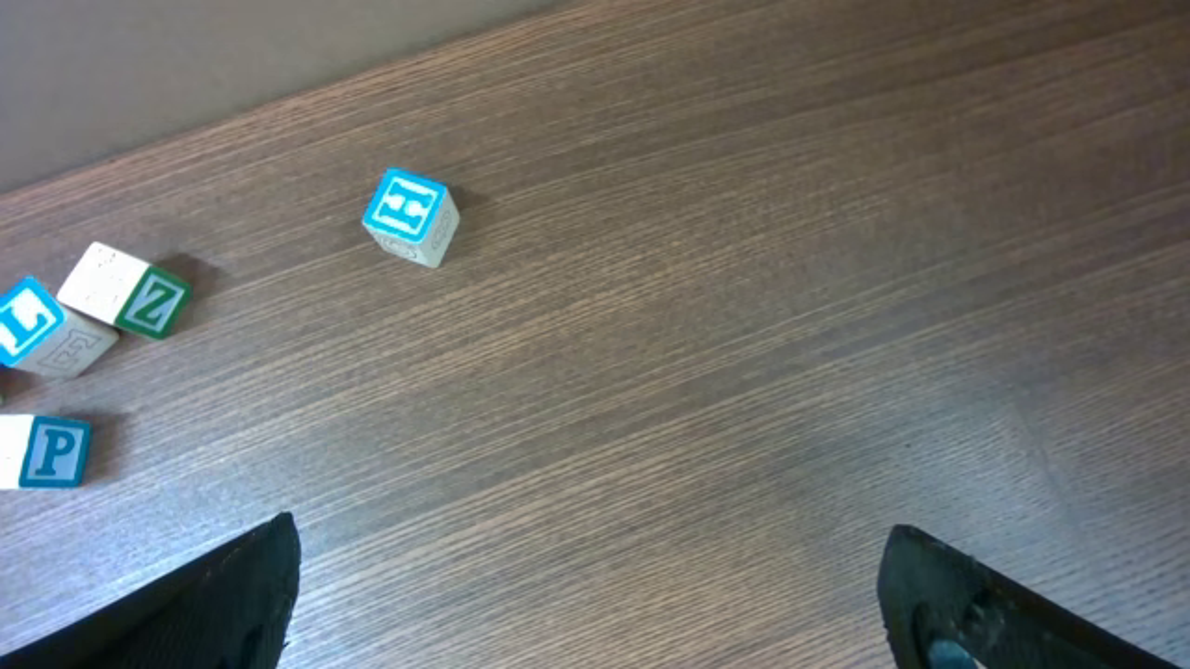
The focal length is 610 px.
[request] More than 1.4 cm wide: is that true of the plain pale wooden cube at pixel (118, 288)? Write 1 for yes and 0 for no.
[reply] 1
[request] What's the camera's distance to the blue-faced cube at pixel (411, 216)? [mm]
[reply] Somewhere near 271 mm.
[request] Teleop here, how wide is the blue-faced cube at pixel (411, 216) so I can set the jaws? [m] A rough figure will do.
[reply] 0.04 m
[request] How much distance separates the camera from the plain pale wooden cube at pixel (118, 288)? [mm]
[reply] 263 mm.
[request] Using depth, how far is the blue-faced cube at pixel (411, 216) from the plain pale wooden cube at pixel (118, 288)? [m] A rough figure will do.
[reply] Straight line: 0.13 m.
